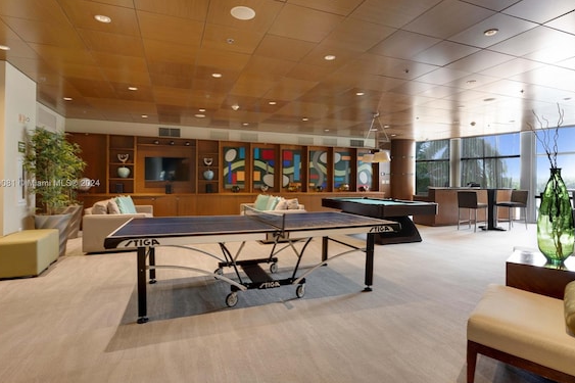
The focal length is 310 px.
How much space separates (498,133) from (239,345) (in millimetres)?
11007

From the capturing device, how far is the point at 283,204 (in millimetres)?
6592

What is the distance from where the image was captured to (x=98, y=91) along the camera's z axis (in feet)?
19.8

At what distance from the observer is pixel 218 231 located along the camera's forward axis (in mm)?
3019

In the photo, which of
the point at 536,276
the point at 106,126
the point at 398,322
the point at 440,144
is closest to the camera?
the point at 536,276

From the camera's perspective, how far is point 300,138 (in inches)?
445

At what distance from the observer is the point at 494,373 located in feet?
7.30

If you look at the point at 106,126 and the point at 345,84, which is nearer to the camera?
the point at 345,84

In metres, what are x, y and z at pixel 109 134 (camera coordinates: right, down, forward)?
(-5.05, -1.64, 9.05)

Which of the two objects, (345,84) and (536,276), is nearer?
(536,276)

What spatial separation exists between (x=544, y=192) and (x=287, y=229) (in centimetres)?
229

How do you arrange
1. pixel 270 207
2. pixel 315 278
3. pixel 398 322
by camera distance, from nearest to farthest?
pixel 398 322 < pixel 315 278 < pixel 270 207

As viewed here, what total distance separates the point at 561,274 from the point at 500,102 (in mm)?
5191

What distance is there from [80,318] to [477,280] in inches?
187

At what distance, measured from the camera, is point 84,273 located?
4.55m

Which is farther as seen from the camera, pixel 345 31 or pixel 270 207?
pixel 270 207

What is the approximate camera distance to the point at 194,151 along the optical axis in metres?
10.1

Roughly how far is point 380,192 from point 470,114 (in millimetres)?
4821

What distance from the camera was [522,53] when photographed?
3862 mm

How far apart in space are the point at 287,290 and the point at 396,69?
350cm

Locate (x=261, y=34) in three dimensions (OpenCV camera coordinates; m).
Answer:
(-0.29, -1.81, 3.57)

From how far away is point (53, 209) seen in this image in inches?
224

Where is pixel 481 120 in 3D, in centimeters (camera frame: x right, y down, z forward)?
(510, -188, 805)
